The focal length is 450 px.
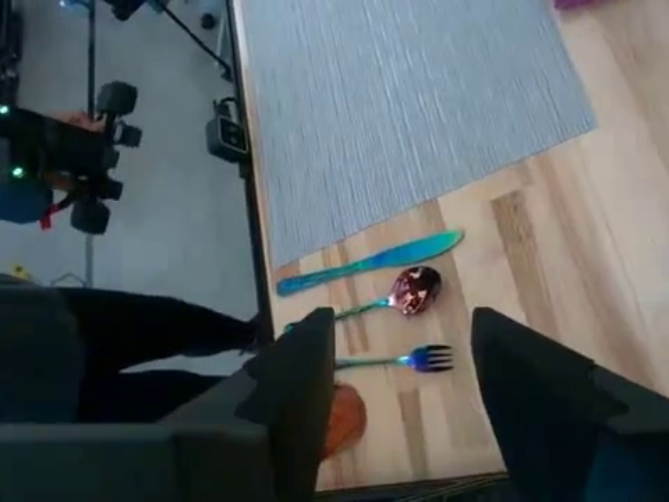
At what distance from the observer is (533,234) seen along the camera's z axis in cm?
36.8

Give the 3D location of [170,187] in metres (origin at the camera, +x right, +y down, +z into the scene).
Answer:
(-0.754, -0.294, 2.155)

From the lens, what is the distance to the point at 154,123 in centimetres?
234.4

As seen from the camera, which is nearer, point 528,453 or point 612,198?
point 528,453

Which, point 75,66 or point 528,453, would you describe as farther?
point 75,66

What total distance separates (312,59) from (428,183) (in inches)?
9.60

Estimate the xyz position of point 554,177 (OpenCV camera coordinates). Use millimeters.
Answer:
(184, -61, 366)

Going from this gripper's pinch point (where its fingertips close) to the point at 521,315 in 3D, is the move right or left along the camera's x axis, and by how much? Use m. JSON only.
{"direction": "right", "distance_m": 0.136}

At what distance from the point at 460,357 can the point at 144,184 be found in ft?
7.25

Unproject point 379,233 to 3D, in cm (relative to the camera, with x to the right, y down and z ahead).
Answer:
(4.7, -1.8, 46.0)

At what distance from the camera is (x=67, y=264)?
243.1 cm

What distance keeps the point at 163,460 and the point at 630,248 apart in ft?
1.22

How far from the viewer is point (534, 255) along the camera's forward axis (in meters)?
0.36

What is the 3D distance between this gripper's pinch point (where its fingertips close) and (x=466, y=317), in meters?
0.30

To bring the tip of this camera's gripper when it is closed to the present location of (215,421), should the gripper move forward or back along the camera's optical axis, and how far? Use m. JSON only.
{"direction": "back", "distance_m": 0.050}

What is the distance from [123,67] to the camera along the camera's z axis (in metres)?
2.63

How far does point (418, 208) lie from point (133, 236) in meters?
2.11

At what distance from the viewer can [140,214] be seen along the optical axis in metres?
2.26

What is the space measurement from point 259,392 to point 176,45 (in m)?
2.65

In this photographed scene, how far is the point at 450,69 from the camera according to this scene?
443 mm

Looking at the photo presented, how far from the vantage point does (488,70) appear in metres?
0.42

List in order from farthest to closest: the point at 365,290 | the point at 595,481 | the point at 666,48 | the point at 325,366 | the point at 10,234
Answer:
the point at 10,234 → the point at 365,290 → the point at 666,48 → the point at 325,366 → the point at 595,481

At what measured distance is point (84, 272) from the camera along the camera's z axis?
2.36 metres

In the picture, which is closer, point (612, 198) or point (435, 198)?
point (612, 198)

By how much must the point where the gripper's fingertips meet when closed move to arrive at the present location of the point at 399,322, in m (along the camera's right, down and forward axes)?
(0.044, 0.049, 0.320)

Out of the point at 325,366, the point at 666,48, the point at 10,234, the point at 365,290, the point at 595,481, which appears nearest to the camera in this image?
the point at 595,481

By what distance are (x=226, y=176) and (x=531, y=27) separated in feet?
5.46
